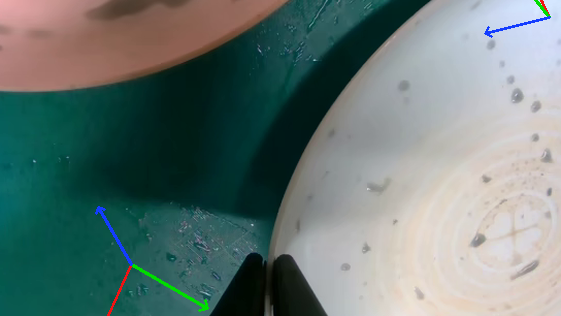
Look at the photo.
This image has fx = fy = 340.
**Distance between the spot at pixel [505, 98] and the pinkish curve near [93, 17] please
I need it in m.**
distance from the spot at pixel [505, 98] to the pinkish curve near [93, 17] is roughly 0.125 metres

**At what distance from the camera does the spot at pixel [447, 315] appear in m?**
The camera sees the spot at pixel [447, 315] at a depth of 0.133 metres.

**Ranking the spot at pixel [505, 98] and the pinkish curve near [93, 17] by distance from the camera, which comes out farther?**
Depth comparison of the spot at pixel [505, 98] and the pinkish curve near [93, 17]: the farther is the spot at pixel [505, 98].

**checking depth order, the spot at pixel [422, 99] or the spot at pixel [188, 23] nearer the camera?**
Between the spot at pixel [422, 99] and the spot at pixel [188, 23], the one that comes first in depth is the spot at pixel [188, 23].

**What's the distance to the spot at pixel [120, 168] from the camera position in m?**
The distance between the camera and the spot at pixel [120, 168] comes out to 0.100 metres.

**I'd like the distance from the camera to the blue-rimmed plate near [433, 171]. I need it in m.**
Seen from the camera, the blue-rimmed plate near [433, 171] lies at a depth of 0.114 metres.

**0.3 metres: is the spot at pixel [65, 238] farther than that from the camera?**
No

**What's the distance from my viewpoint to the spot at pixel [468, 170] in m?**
The distance between the camera and the spot at pixel [468, 170] comes out to 0.116 metres.

